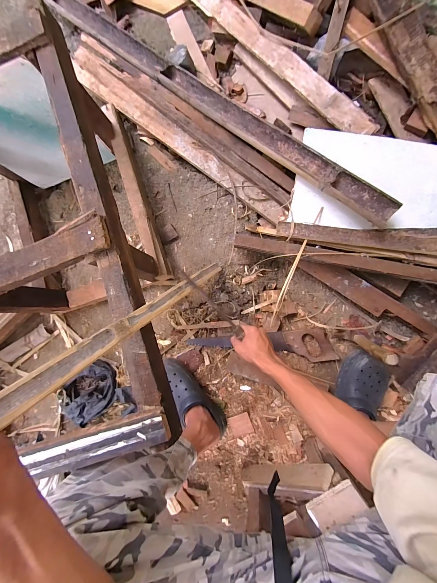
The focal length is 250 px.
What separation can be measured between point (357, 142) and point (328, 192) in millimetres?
150

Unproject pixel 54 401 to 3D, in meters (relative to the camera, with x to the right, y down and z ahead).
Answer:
(-0.544, 0.365, 0.817)

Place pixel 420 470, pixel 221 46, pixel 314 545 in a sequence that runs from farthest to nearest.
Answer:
pixel 221 46 > pixel 314 545 > pixel 420 470

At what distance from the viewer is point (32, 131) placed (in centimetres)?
63.8

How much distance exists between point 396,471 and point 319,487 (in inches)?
11.52

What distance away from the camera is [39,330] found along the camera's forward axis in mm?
802

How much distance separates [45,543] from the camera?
227 mm

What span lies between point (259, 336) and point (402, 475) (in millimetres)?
333

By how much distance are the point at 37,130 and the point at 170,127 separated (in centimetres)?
35.3

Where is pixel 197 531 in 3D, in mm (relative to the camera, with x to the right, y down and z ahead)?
(-33, 371, 380)

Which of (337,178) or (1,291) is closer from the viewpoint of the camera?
(1,291)

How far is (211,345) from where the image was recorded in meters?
0.78

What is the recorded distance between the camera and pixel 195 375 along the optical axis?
776mm

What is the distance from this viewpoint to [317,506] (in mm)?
475

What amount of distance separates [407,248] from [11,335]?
1211mm

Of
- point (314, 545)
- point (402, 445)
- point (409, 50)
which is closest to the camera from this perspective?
point (402, 445)

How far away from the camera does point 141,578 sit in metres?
0.30

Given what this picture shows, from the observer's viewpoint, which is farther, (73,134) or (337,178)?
(337,178)

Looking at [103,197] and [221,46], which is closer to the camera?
[103,197]

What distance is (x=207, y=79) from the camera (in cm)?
77.4

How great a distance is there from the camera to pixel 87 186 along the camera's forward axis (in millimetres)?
453

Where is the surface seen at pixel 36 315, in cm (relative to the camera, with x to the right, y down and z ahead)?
(-62.6, 8.4, 84.4)

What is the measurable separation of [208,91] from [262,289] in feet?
1.92
